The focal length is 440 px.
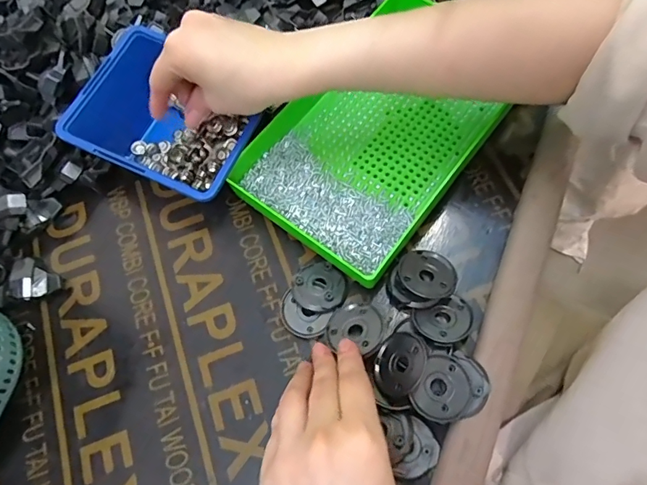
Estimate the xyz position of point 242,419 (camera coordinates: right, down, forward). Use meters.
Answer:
(-0.058, 0.127, 0.319)

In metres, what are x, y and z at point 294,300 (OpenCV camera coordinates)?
(-0.022, 0.044, 0.339)

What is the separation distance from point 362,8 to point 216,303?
313mm

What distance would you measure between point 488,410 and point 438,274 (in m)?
0.098

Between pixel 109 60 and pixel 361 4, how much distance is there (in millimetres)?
238

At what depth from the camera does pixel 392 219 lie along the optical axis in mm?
344

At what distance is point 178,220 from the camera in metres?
0.385

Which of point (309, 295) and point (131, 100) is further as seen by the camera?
point (131, 100)

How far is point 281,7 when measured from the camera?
453 mm

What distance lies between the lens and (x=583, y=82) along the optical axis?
0.274 meters

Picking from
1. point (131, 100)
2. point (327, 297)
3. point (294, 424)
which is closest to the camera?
point (294, 424)

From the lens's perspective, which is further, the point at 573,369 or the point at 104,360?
the point at 573,369

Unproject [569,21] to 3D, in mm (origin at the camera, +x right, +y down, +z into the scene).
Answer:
(146, -131, 263)

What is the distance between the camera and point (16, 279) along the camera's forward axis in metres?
0.358

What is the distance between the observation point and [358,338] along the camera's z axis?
0.307 metres

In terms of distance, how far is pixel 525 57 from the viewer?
27.9 cm

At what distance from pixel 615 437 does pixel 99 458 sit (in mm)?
347

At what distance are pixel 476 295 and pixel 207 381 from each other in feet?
0.697

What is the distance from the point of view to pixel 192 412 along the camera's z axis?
32.5 cm

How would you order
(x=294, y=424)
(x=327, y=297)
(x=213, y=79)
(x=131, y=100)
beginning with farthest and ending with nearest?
(x=131, y=100), (x=327, y=297), (x=213, y=79), (x=294, y=424)

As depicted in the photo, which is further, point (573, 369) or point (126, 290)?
point (573, 369)

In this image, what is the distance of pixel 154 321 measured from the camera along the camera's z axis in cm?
35.1

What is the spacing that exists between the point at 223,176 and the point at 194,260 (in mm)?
77
